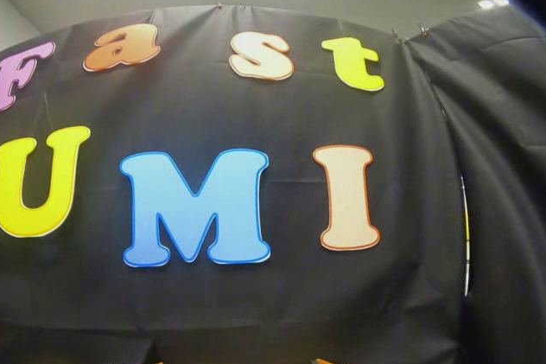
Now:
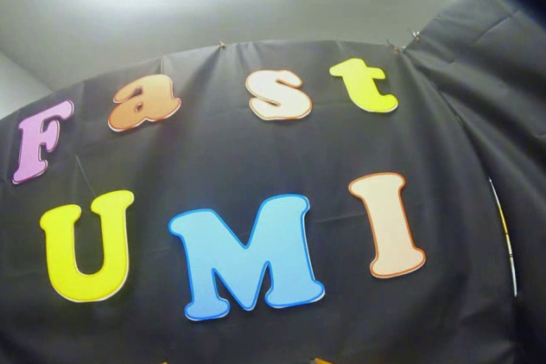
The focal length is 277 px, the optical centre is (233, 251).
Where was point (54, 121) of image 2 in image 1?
[33, 60]
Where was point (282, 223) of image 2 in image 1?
[236, 176]
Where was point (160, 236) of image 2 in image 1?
[110, 175]
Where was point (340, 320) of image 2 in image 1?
[282, 286]
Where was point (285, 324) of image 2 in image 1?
[224, 282]
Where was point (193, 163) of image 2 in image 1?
[158, 108]
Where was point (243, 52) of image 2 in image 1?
[238, 14]
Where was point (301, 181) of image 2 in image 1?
[264, 139]
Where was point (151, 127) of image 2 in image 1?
[124, 70]
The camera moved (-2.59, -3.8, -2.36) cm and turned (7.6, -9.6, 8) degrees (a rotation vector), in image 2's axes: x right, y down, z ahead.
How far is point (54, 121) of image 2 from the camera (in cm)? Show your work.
Match in image 1: (33, 60)
Lens distortion: too large to triangulate
Depth by eye ~ 71.0 cm
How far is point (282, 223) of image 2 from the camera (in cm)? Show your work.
Match in image 1: (236, 176)
Lens distortion: too large to triangulate
Depth by eye ~ 62.2 cm
